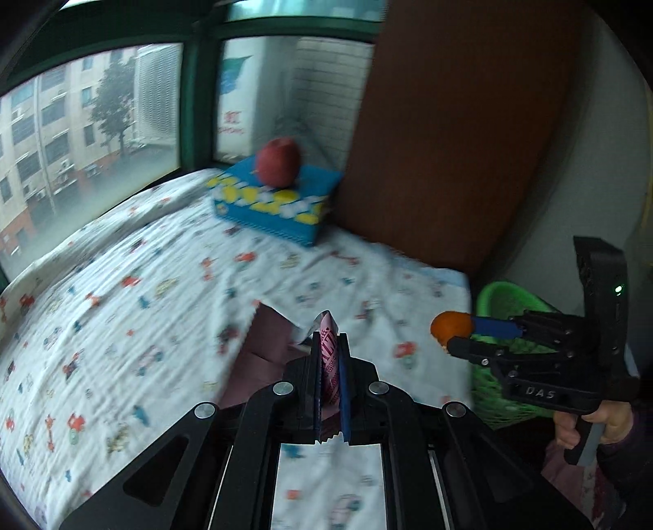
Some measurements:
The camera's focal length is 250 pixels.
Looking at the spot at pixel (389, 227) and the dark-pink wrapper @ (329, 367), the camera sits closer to the dark-pink wrapper @ (329, 367).
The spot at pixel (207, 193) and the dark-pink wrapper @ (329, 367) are 576 mm apart.
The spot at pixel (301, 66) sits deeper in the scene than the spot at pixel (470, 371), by 472 mm.
